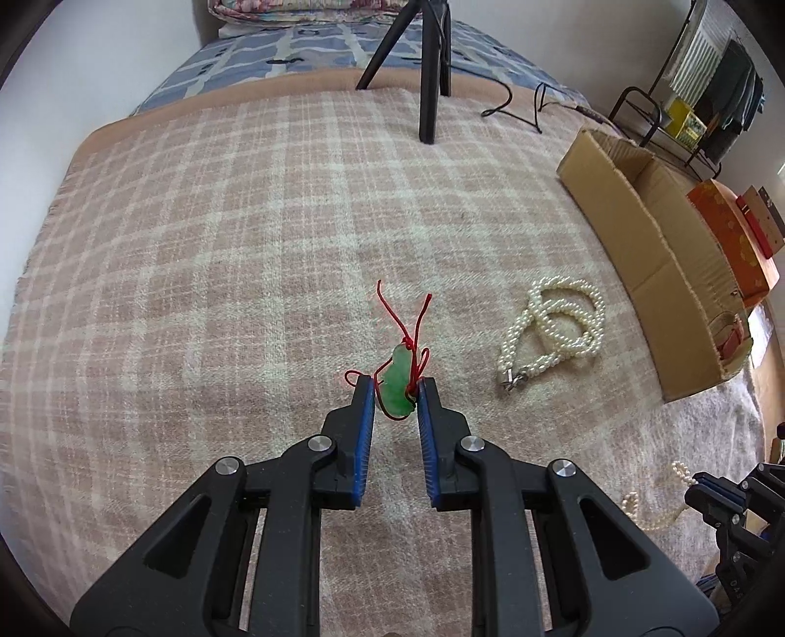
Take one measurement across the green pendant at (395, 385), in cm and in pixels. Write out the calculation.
Actual size: about 2.8 cm
Edges: (394, 348), (397, 417)
Apparent size = sqrt((397 - 394)^2 + (417 - 348)^2) = 69 px
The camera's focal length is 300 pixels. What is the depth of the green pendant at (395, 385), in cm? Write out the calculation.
Depth = focal length * actual size / apparent size = 300 * 2.8 / 69 = 12.2 cm
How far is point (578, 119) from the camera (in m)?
0.375
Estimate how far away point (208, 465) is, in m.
0.118
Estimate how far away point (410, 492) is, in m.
0.128
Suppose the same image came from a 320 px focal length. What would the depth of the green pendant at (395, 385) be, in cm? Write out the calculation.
Depth = focal length * actual size / apparent size = 320 * 2.8 / 69 = 13.0 cm
